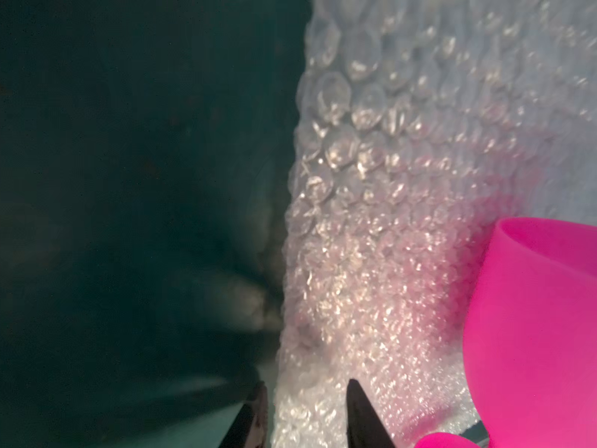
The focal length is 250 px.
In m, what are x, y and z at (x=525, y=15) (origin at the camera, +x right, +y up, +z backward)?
(0.065, 0.056, -0.071)

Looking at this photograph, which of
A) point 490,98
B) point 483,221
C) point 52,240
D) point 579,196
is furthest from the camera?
point 579,196

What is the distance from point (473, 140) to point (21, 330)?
5.09 inches

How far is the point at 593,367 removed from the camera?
0.076 metres

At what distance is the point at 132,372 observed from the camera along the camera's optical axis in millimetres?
69

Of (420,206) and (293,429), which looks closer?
(420,206)

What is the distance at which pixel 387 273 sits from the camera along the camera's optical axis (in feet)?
0.299

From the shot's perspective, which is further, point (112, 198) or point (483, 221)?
point (483, 221)

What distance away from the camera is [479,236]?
0.106 metres

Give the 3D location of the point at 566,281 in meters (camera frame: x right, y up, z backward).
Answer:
(0.089, -0.018, -0.079)

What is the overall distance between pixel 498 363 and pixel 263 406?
0.096 metres

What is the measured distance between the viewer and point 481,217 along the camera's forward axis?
100 mm

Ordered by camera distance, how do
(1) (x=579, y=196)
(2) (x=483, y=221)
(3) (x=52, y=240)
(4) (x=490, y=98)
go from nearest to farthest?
(3) (x=52, y=240) < (4) (x=490, y=98) < (2) (x=483, y=221) < (1) (x=579, y=196)

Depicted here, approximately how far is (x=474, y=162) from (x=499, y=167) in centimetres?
1.6

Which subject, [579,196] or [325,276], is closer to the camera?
[325,276]

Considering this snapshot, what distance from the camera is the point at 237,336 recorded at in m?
0.079

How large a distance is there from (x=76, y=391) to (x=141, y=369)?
0.015 meters

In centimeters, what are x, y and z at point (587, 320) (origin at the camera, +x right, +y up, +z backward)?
(9.3, -2.9, -7.5)

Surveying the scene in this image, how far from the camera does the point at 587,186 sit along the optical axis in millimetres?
130

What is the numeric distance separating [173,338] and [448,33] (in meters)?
0.105

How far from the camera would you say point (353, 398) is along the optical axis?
0.075 meters

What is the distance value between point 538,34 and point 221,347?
0.438ft

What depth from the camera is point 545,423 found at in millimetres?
89
